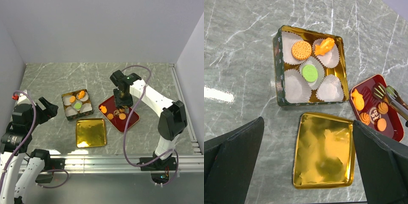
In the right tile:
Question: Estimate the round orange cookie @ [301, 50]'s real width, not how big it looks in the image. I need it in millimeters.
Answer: about 49 millimeters

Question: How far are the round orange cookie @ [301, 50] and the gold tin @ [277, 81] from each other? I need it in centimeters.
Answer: about 9.7 centimeters

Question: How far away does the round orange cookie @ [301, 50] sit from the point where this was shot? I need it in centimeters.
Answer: about 39.6 centimeters

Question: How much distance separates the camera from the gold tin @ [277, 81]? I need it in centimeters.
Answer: about 36.5 centimeters

